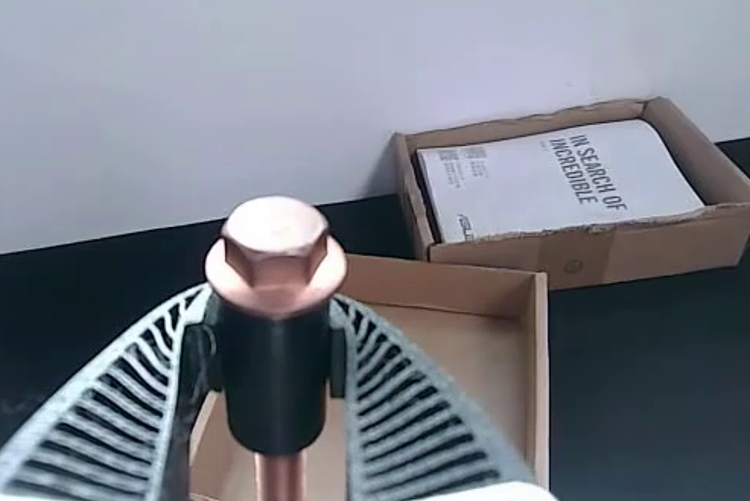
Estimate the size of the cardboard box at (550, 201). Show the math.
Physical size ≈ 18.5 cm
Edge pixels: (408, 223), (742, 173)
Size in pixels = √((742 - 408)² + (223 - 173)²) = 338 px
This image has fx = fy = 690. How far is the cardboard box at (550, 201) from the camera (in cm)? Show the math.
Depth = focal length · physical size / size in pixels = 690 · 18.5 / 338 = 37.8 cm
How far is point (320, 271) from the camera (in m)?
0.111
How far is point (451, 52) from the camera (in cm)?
42.6
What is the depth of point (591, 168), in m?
0.419
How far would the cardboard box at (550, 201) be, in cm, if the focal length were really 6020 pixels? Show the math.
Depth = focal length · physical size / size in pixels = 6020 · 18.5 / 338 = 329.5 cm
